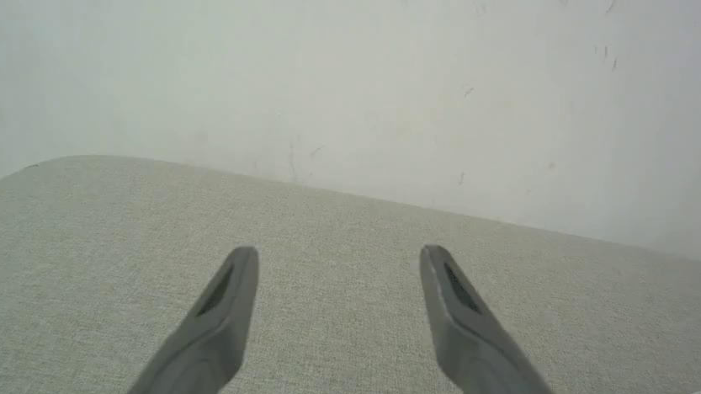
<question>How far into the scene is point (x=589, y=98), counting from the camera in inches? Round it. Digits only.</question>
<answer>21</answer>
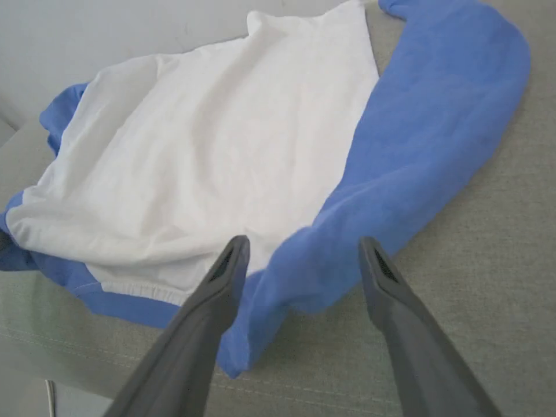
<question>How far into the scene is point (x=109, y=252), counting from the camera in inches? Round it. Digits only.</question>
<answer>8</answer>
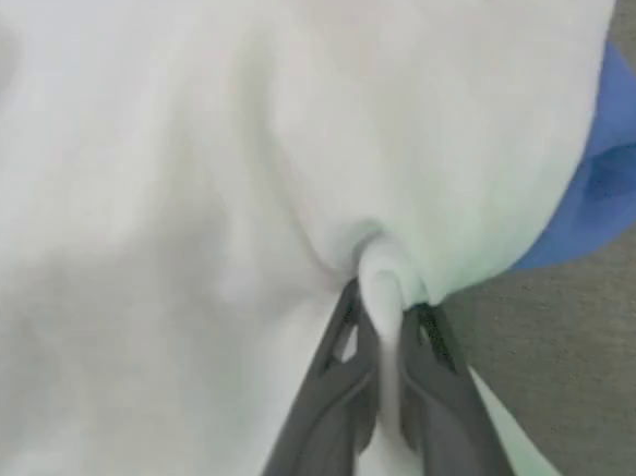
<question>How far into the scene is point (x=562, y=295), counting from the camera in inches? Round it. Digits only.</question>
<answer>5</answer>
